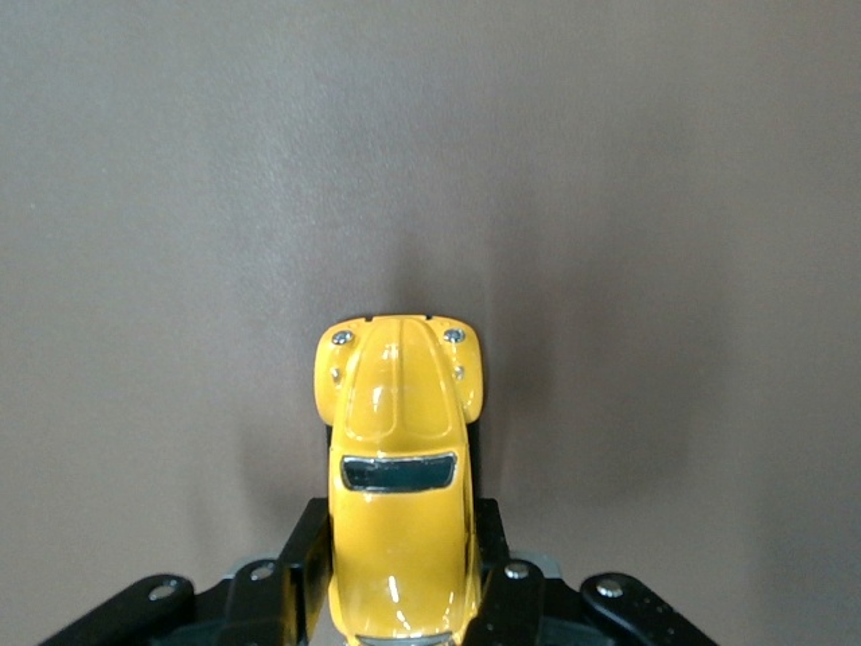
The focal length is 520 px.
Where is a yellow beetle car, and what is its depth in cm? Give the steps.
Position in the image: (398, 464)
Edges: (328, 480), (471, 480)
Span in the image = 471 - 328 = 143 px
Physical span ~ 3.7 cm
Distance = focal length * physical span / span in the image = 520 * 3.7 / 143 = 13.5 cm
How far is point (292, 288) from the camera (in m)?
0.152
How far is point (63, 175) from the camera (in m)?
0.146
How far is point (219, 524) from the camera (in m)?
0.160
